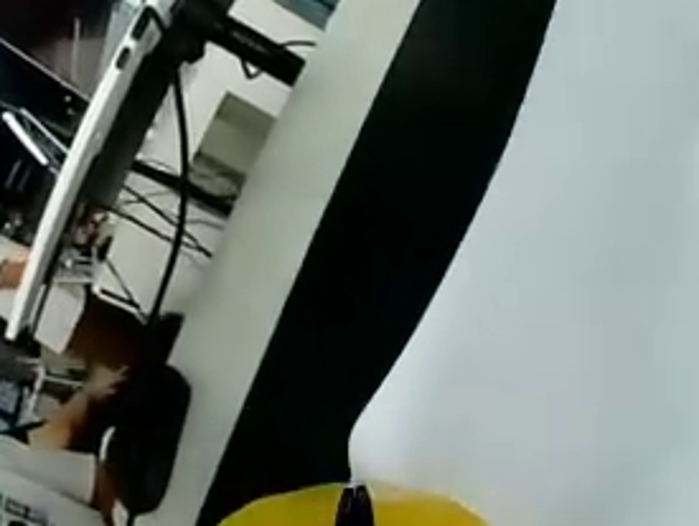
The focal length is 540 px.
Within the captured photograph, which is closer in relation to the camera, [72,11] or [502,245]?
[502,245]

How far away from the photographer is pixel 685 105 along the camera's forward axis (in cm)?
9.6

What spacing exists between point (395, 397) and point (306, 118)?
0.811 feet

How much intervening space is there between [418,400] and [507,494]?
4.1cm

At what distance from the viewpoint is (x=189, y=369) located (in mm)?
321

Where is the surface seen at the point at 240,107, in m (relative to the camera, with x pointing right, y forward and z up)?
(-0.392, 1.843, 0.557)

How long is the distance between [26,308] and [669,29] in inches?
14.38

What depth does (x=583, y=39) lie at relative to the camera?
0.444 ft

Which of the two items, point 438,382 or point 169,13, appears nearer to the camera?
point 438,382

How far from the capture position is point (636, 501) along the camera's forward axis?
2.85 inches

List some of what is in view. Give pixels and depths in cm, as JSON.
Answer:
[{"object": "black cover", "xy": [423, 143], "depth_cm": 19.3}]

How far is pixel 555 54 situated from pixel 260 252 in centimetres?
19.9

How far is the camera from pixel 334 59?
1.158 feet

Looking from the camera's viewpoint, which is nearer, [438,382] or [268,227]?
[438,382]

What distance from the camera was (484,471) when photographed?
0.343ft

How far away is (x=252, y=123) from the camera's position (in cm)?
187.5

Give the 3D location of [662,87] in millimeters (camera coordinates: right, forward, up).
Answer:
(72, 104, 40)

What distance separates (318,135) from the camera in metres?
0.30
